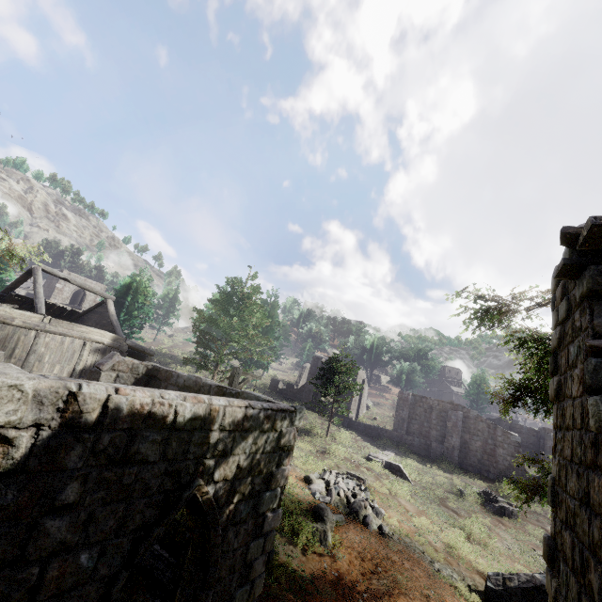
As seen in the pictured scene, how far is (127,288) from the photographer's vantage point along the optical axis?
30.5 m

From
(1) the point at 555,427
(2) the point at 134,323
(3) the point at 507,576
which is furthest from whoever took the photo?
(2) the point at 134,323

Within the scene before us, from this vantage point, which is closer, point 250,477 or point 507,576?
point 250,477

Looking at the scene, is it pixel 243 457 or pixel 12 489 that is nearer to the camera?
pixel 12 489

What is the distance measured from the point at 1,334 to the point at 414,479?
90.5ft

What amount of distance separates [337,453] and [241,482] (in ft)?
60.7

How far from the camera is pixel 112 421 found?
3.50 m

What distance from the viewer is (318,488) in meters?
14.5

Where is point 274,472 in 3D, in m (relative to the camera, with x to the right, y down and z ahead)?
(-0.57, 3.63, 6.37)

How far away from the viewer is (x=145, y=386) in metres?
9.71

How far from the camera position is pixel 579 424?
3.85m

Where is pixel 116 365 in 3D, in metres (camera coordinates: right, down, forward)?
(-5.47, 1.91, 8.91)

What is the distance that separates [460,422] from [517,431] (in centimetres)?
1157

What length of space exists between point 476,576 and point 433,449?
18.7m

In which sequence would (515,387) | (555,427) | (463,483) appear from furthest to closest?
1. (463,483)
2. (515,387)
3. (555,427)

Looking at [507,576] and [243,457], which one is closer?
[243,457]

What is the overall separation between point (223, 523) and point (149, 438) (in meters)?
2.54

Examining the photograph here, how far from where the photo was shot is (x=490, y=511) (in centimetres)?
2084

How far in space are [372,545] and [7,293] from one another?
86.6ft

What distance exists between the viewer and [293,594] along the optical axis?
26.4 ft

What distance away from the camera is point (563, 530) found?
4105 mm

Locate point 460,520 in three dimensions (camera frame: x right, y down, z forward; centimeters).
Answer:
(972, 1339, 1834)

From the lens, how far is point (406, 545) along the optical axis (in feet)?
42.4
